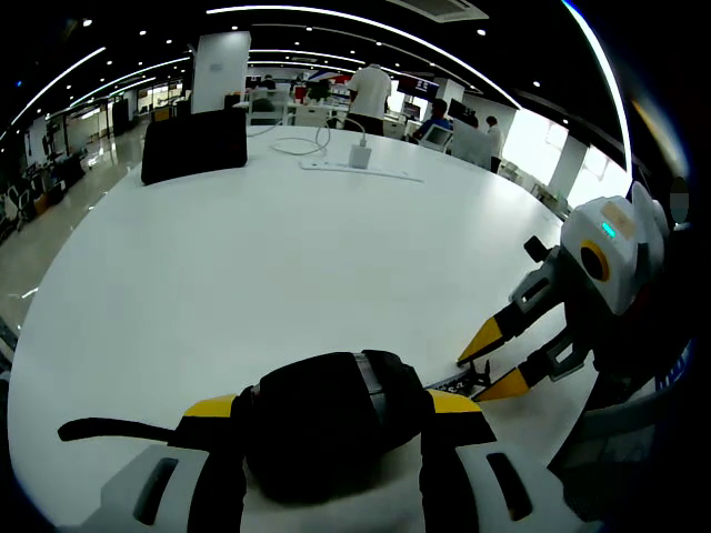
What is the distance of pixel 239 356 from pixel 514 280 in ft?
1.235

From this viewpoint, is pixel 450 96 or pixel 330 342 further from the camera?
pixel 450 96

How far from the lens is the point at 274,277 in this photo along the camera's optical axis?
0.214 metres

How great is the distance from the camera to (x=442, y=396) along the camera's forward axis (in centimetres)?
9.3

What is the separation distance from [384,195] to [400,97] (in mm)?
4232

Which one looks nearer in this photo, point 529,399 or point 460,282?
point 529,399

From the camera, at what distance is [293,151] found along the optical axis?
517 millimetres

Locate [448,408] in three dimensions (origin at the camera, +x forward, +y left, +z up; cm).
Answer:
(8.3, -4.5, -5.4)

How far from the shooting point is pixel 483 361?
7.31 inches

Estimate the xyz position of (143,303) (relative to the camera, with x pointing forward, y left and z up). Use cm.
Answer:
(15.8, 18.1, -2.1)

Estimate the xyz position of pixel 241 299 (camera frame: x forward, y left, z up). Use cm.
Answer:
(18.9, 8.6, -1.6)

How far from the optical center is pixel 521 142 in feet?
11.614

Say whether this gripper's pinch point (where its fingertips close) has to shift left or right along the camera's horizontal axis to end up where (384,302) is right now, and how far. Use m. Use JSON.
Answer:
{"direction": "right", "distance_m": 0.035}

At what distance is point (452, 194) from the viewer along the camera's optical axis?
516 mm

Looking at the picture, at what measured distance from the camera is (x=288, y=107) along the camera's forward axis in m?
2.225

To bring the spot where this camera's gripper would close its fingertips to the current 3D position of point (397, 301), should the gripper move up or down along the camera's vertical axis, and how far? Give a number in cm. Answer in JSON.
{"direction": "up", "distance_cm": 3.8}

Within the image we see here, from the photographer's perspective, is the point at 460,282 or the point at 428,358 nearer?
the point at 428,358

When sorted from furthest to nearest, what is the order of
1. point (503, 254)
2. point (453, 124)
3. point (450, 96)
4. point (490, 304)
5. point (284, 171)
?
point (450, 96) → point (453, 124) → point (284, 171) → point (503, 254) → point (490, 304)

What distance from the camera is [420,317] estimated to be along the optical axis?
8.36 inches

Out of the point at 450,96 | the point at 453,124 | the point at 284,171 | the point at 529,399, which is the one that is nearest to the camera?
the point at 529,399

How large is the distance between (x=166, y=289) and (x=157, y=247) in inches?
2.98

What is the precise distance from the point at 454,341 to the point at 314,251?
0.554 ft

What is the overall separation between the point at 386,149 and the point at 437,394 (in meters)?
0.831

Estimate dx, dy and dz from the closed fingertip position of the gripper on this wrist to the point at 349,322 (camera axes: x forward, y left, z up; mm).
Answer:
(79, -2, 23)

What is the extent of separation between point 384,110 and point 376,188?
9.313ft

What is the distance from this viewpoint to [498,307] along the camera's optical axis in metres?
0.246

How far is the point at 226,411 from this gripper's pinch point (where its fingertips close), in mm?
64
